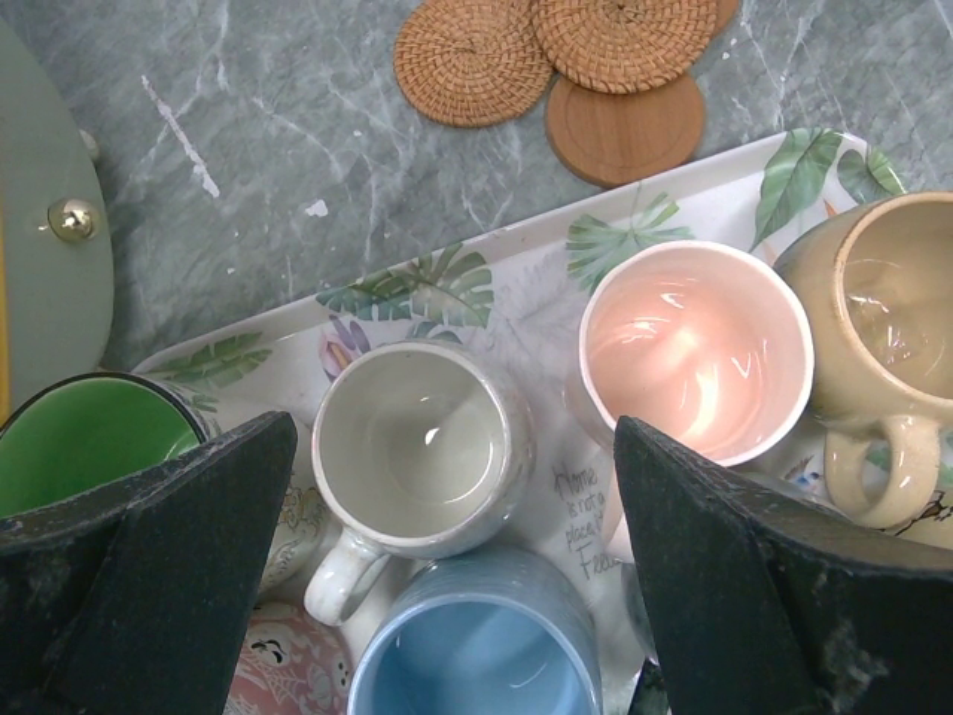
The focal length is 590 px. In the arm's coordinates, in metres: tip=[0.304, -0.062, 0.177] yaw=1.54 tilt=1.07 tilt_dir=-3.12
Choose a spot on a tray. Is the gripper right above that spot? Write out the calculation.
Tray: pixel (504, 294)
Spot straight below the gripper: (498, 450)
Offset right in the image ~ -0.002 m
Offset up in the image ~ 0.090 m
Image right, in the arm's axes = (cos(yaw), sin(yaw)) = (cos(1.54), sin(1.54)) = (0.031, 1.000)
Image up, in the arm's axes = (-sin(yaw), cos(yaw)) = (-1.000, 0.031)
Move = offset right * image right + offset up * image up = -0.002 * (0.031, 1.000) + 0.090 * (-1.000, 0.031) = (-0.090, 0.001) m
Goal = tip + move = (0.304, -0.062) + (-0.090, 0.001) = (0.214, -0.061) m
Distance to move = sqrt((-0.090)**2 + 0.001**2) = 0.090 m
Lined up (within 0.02 m)? 0.090 >= 0.02, so no
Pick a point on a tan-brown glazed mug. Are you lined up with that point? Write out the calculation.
Tan-brown glazed mug: pixel (868, 274)
Spot straight below the gripper: (498, 450)
Offset right in the image ~ 0.177 m
Offset up in the image ~ 0.089 m
Image right, in the arm's axes = (cos(yaw), sin(yaw)) = (cos(1.54), sin(1.54)) = (0.031, 1.000)
Image up, in the arm's axes = (-sin(yaw), cos(yaw)) = (-1.000, 0.031)
Move = offset right * image right + offset up * image up = 0.177 * (0.031, 1.000) + 0.089 * (-1.000, 0.031) = (-0.084, 0.180) m
Goal = tip + move = (0.304, -0.062) + (-0.084, 0.180) = (0.220, 0.118) m
Distance to move = sqrt((-0.084)**2 + 0.180**2) = 0.199 m
Lined up (within 0.02 m)? 0.199 >= 0.02, so no
